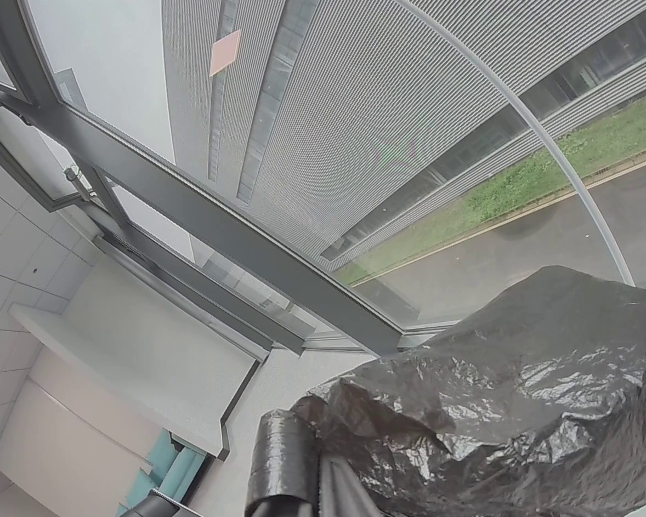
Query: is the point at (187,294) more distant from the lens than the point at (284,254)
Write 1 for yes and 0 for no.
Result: 1
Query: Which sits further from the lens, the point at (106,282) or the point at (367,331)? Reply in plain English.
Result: It's the point at (106,282).
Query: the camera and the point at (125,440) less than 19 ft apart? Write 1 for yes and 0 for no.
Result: 1
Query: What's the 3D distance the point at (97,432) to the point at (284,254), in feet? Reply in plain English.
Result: approx 13.9 ft
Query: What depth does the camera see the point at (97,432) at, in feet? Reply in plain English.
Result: The point at (97,432) sits about 9.3 ft away.
